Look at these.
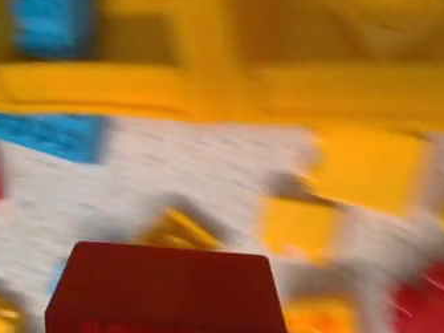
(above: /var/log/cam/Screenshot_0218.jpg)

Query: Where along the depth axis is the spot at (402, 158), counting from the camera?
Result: 20.6 cm
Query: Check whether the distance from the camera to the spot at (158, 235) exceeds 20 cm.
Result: yes
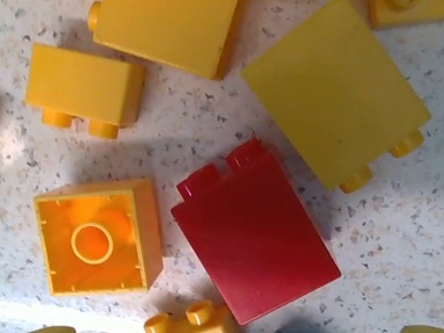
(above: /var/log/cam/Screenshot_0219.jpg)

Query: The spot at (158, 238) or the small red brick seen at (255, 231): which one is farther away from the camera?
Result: the spot at (158, 238)
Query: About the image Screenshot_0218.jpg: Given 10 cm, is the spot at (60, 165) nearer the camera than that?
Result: no
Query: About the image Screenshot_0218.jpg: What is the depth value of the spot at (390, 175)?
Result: 20.7 cm
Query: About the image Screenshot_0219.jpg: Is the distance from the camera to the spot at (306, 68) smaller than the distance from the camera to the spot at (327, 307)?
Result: yes
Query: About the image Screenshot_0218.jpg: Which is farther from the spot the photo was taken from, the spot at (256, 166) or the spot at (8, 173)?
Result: the spot at (8, 173)
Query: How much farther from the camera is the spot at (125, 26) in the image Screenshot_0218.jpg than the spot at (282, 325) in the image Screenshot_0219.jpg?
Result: 9.6 cm
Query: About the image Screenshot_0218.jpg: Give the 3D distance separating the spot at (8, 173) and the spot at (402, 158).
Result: 20.0 cm
